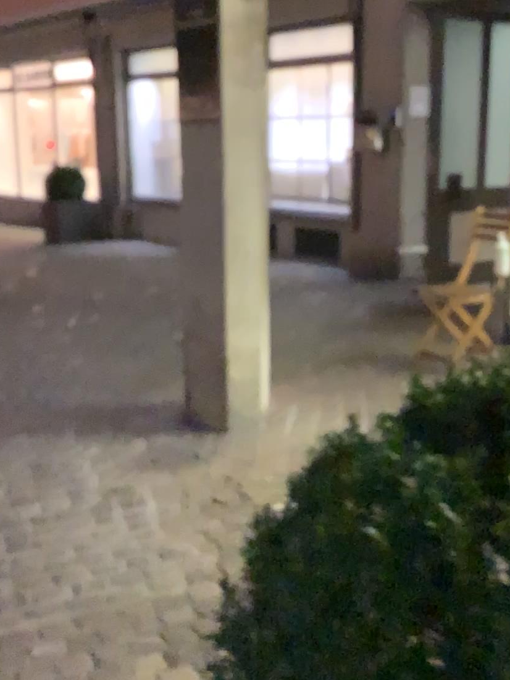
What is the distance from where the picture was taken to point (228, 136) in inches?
165

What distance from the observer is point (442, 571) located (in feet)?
3.34

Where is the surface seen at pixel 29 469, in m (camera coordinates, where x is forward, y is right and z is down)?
(3.96, -0.88, 0.51)

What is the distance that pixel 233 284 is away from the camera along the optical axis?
4.29 m

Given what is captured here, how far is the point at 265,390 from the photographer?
15.4 feet

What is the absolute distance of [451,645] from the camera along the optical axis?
95cm

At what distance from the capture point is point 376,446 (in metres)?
1.21

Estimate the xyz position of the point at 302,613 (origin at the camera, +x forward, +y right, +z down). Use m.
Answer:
(1.13, 0.05, 0.31)

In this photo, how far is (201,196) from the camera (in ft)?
14.1

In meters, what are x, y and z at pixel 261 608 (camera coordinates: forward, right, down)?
(1.23, 0.01, 0.33)

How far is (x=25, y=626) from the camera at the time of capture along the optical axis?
2.71 metres

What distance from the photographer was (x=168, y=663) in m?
2.48
